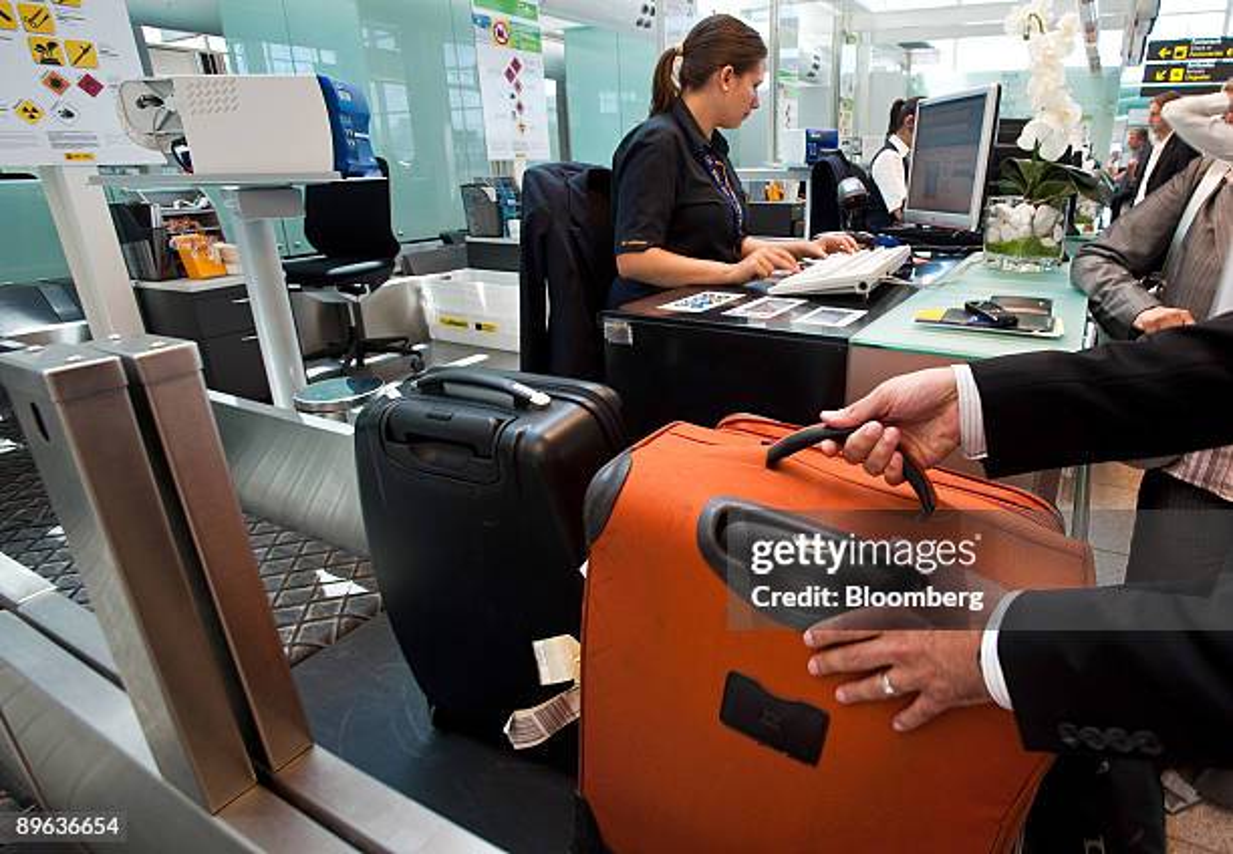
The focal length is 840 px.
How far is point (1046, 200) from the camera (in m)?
2.074
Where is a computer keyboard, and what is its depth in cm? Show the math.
Location: (845, 272)
Edges: (766, 291), (911, 254)
Span in the image = √((911 − 766)² + (291 − 254)²) = 150 px
Actual span ≈ 31.3 cm
Depth = focal length × actual span ÷ span in the image = 840 × 31.3 ÷ 150 = 175.3 cm
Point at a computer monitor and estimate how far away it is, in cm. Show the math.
Location: (951, 158)
Edges: (935, 224), (970, 89)
Span in the image = √((970 − 935)² + (224 − 89)²) = 139 px
Actual span ≈ 39.0 cm
Depth = focal length × actual span ÷ span in the image = 840 × 39.0 ÷ 139 = 235.7 cm
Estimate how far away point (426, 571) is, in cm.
120.9
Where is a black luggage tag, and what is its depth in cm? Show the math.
Location: (774, 720)
Edges: (724, 691), (823, 744)
Span in the image = √((823 − 724)² + (744 − 691)²) = 112 px
Actual span ≈ 11.5 cm
Depth = focal length × actual span ÷ span in the image = 840 × 11.5 ÷ 112 = 86.2 cm
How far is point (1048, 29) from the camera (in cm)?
189.9
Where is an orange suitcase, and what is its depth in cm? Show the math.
Location: (732, 645)
Edges: (591, 568), (1030, 798)
Span in the image = √((1030 − 591)² + (798 − 568)²) = 496 px
Actual span ≈ 53.2 cm
Depth = focal length × actual span ÷ span in the image = 840 × 53.2 ÷ 496 = 90.1 cm
